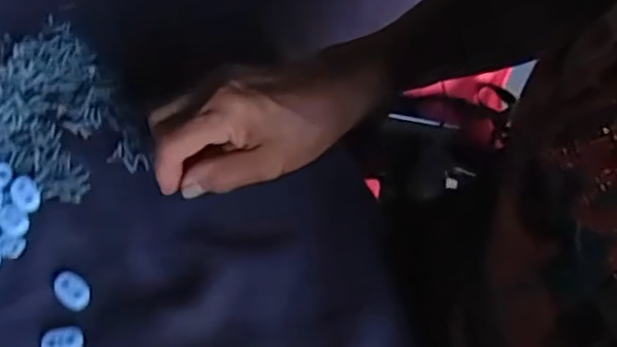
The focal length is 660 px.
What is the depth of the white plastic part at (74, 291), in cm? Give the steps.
Edges: (71, 271), (72, 311)
Real size ≈ 2.2 cm
Size in pixels = sqrt((72 - 71)^2 + (311 - 271)^2) = 40 px
Depth = focal length * real size / size in pixels = 660 * 2.2 / 40 = 36.3 cm
